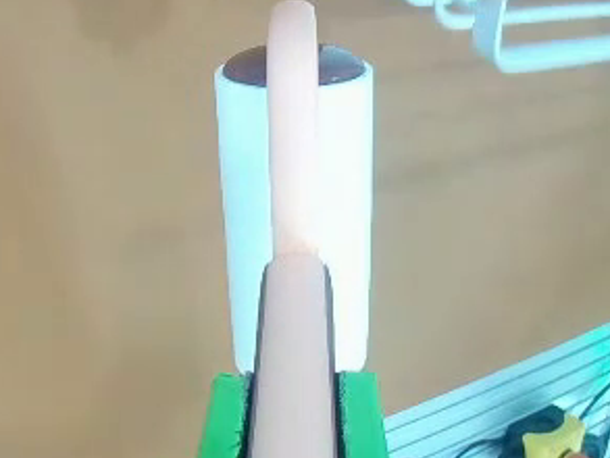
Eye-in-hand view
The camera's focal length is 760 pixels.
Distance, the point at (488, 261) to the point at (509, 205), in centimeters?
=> 4.6
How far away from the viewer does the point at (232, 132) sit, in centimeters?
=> 19.0
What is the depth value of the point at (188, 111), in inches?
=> 15.8
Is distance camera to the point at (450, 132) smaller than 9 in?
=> No
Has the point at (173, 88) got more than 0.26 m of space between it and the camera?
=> Yes
